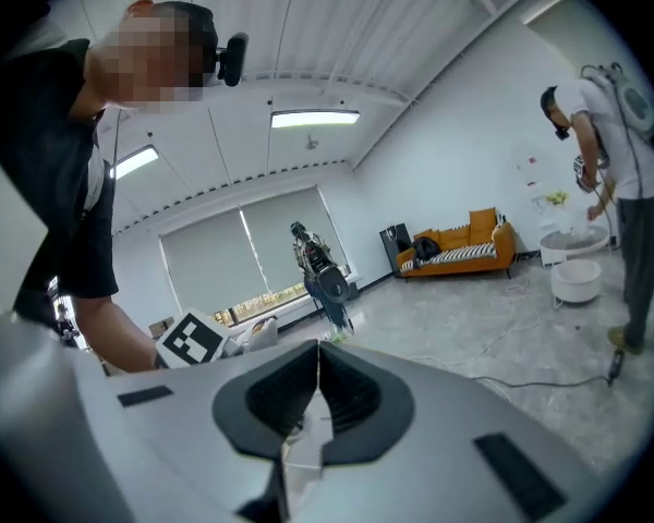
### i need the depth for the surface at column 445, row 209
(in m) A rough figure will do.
2.2 meters

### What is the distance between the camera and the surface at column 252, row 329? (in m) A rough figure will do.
2.3 meters

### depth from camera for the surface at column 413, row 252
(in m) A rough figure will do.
2.5 meters

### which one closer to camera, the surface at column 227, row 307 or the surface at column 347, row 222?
The surface at column 227, row 307

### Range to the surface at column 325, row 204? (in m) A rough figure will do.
3.4 meters

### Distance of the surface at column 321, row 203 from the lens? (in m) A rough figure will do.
3.5 meters

